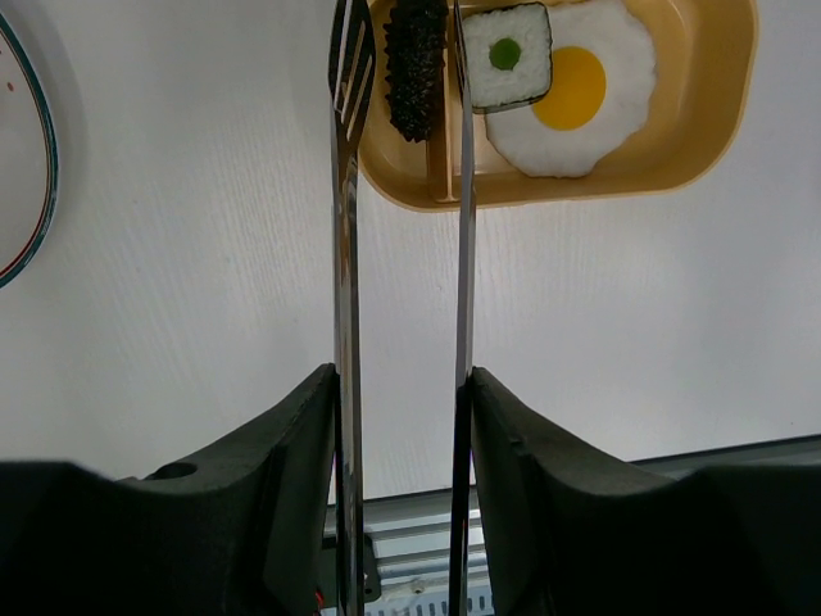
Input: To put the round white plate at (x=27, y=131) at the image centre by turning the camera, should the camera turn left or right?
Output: Left
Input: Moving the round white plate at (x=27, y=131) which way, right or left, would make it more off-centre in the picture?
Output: Left
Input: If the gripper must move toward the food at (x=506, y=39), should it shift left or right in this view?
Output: Right
